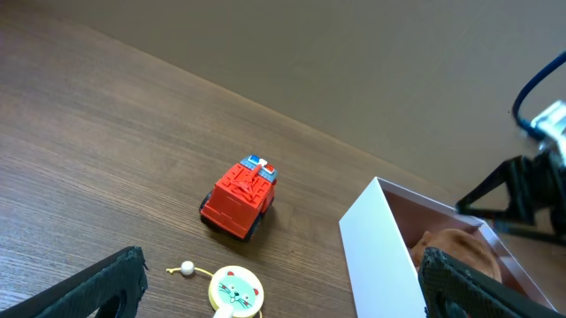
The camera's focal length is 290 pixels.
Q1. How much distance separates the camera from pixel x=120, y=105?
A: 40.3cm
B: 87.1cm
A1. A

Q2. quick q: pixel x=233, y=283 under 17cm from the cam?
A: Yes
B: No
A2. B

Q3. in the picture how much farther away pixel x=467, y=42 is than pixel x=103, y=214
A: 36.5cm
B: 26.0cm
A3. B

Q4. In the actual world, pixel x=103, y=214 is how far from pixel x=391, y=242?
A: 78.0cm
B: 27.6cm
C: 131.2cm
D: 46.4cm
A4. B

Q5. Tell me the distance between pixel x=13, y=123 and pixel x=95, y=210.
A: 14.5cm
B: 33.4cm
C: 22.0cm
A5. A

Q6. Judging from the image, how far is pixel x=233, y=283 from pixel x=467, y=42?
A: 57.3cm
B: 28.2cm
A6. A

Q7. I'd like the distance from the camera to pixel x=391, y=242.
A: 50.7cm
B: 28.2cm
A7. B

